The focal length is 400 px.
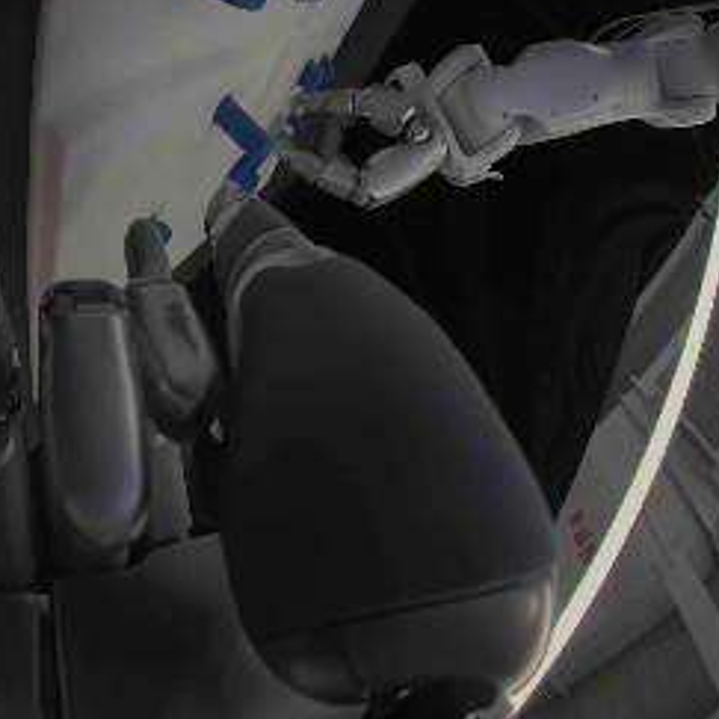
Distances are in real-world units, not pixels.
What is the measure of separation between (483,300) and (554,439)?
48.7 cm

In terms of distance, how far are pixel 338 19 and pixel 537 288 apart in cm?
88.5

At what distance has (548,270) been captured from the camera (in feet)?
3.427

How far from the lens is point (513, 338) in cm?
106.9

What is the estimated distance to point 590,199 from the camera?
3.390 feet

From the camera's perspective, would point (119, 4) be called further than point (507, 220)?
No

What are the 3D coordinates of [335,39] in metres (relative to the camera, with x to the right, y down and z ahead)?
(-0.013, -0.265, 0.362)

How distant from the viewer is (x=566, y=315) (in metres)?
1.106

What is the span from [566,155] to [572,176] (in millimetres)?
48

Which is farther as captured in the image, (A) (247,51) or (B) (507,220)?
(B) (507,220)

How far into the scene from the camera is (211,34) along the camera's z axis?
0.160 m

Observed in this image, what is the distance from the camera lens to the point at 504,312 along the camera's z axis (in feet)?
3.410

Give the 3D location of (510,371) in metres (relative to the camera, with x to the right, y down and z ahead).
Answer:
(0.420, 0.033, 1.096)

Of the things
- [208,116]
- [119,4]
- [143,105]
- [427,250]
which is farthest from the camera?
[427,250]

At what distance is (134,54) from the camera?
11.8 centimetres

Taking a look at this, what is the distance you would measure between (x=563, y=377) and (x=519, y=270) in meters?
0.336

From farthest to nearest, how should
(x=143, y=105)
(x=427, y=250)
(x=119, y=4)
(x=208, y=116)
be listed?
(x=427, y=250) > (x=208, y=116) > (x=143, y=105) > (x=119, y=4)

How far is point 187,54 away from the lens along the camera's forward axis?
0.504 feet

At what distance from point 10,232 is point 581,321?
4.264ft

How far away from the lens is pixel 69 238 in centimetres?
13.4

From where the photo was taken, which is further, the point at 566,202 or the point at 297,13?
the point at 566,202

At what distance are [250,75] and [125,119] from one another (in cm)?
12.9

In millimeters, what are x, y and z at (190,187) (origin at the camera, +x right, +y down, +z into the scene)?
(-115, -95, 246)
